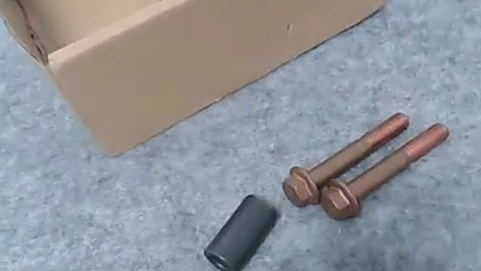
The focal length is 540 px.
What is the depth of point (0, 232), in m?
0.266
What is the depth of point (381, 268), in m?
0.239
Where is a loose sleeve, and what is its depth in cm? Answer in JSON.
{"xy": [242, 233], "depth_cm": 23.5}
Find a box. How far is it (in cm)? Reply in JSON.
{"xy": [226, 34], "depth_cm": 27.0}
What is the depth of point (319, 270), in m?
0.240
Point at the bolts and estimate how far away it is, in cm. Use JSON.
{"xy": [382, 170], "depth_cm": 25.4}
